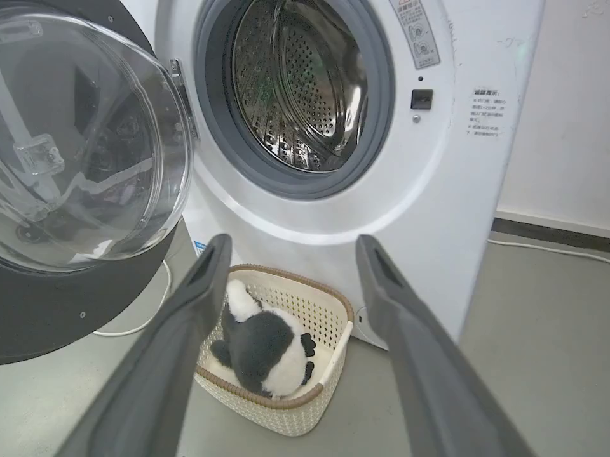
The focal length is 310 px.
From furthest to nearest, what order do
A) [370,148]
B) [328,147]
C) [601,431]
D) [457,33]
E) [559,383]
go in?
[328,147] > [559,383] > [601,431] > [370,148] > [457,33]

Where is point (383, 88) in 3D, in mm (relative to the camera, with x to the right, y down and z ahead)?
(92, -166, 374)

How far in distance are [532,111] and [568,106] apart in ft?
0.215

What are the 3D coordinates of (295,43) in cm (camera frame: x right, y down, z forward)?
(-2.5, -45.9, 76.4)

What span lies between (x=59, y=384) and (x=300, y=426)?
53.3 cm

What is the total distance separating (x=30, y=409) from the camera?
573 mm

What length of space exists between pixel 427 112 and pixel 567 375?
0.549m

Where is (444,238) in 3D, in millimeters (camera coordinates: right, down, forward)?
(179, 13, 415)

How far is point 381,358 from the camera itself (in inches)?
24.45

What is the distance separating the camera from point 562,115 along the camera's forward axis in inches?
27.89

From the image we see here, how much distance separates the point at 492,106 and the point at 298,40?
595 millimetres

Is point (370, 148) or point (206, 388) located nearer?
point (370, 148)

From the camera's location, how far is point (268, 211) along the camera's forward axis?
58.8cm

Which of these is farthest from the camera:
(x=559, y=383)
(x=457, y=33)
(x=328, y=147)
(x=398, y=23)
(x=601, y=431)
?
(x=328, y=147)

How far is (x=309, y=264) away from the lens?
57.9cm

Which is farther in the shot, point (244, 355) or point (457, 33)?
point (244, 355)

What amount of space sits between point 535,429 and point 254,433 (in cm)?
44.9

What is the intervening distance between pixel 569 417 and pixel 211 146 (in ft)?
2.491

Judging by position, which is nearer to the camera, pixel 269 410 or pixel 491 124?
pixel 491 124

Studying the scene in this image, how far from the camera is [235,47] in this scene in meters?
0.531

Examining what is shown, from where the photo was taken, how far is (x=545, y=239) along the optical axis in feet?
2.824

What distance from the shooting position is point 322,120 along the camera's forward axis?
0.839m

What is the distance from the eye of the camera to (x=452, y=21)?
0.296m
